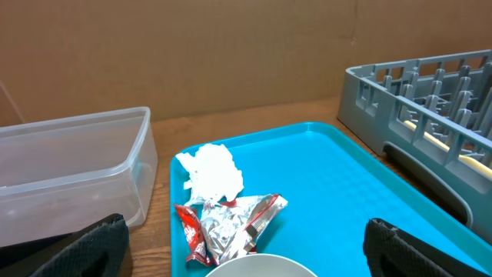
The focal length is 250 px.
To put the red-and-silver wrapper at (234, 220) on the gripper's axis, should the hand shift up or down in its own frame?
Down.
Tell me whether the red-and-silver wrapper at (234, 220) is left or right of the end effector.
Left.
